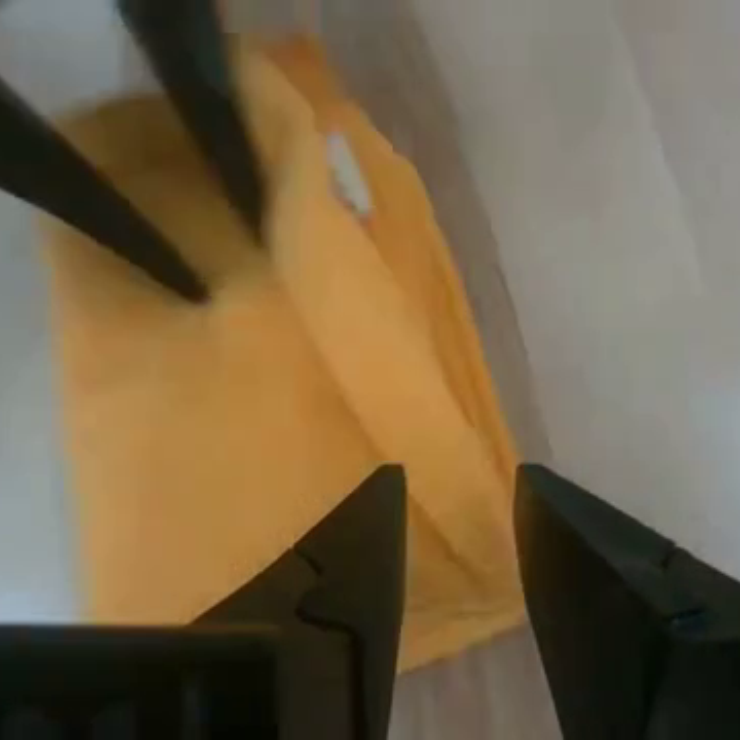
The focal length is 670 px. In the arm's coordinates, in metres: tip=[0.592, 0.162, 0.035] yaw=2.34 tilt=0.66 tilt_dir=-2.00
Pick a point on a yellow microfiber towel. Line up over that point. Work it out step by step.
Yellow microfiber towel: pixel (243, 399)
Going straight down, the gripper lands at: (499, 504)
Error right in the picture ≈ -0.069 m
Error up in the picture ≈ 0.029 m
Picture right, in the arm's axes = (cos(yaw), sin(yaw)) = (cos(2.34), sin(2.34)) = (-0.696, 0.718)
Picture up, in the arm's axes = (-sin(yaw), cos(yaw)) = (-0.718, -0.696)
Move = error right * picture right + error up * picture up = -0.069 * (-0.696, 0.718) + 0.029 * (-0.718, -0.696) = (0.027, -0.070) m
Target = tip + move = (0.592, 0.162) + (0.027, -0.070) = (0.619, 0.092) m
Length of the move = sqrt(0.027^2 + (-0.070)^2) = 0.075 m
Lined up already (within 0.02 m)? 0.075 >= 0.02, so no
